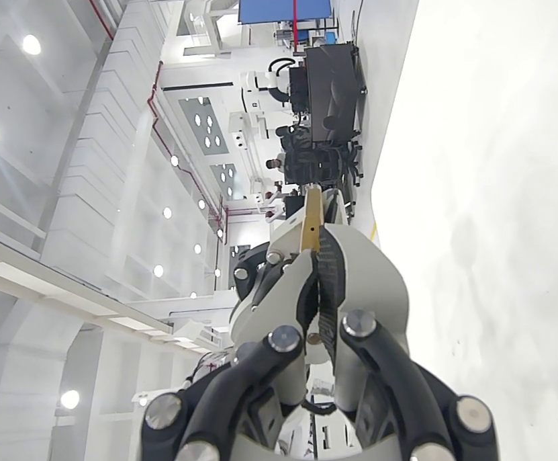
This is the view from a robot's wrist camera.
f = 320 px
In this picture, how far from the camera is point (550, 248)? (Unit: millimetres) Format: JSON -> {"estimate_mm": 181}
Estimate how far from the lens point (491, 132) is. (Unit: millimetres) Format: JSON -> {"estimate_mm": 235}
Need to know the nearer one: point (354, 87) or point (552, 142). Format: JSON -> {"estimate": "point (552, 142)"}
